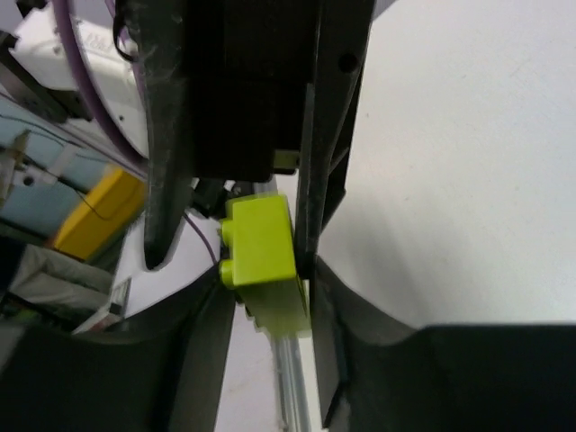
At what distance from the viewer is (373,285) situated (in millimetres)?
418

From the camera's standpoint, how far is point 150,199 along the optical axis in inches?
4.44

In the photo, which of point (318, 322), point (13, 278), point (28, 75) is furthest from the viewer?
point (13, 278)

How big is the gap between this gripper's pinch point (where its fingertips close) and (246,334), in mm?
416

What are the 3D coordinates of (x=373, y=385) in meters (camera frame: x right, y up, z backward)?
(0.013, -0.025, -0.054)

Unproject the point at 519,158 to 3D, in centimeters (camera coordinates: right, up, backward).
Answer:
(24.3, 6.5, -36.6)

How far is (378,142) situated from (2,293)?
2517 millimetres

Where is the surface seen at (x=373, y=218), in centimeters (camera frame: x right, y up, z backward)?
(11.3, 0.4, -46.6)

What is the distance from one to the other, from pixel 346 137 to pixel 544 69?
1.225 ft

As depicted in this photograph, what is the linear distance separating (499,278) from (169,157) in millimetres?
325

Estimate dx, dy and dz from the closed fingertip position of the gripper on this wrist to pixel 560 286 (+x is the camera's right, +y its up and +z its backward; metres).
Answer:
(0.233, -0.038, -0.142)

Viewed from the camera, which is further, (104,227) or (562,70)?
(104,227)

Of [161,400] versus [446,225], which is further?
[446,225]

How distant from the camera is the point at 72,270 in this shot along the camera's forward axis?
2.571 meters

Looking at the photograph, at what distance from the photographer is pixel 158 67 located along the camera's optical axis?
0.123m

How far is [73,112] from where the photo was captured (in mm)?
399

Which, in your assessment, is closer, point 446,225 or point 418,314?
point 418,314

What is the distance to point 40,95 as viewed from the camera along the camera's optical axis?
1.182ft

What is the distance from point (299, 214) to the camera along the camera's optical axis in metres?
0.120

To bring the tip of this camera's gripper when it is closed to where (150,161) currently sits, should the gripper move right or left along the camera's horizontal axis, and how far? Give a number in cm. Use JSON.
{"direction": "left", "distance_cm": 3.9}

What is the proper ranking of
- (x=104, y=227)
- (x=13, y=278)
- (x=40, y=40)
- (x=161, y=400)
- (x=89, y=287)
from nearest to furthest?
(x=161, y=400)
(x=40, y=40)
(x=13, y=278)
(x=89, y=287)
(x=104, y=227)

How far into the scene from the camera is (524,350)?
0.107 feet

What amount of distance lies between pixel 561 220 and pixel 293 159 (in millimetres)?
278

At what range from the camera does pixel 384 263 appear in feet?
1.387

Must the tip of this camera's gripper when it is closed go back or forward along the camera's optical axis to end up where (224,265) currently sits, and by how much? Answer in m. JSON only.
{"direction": "back", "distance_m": 0.031}

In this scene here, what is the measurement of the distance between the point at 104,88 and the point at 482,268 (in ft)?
1.315

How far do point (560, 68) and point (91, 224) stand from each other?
4.035 m
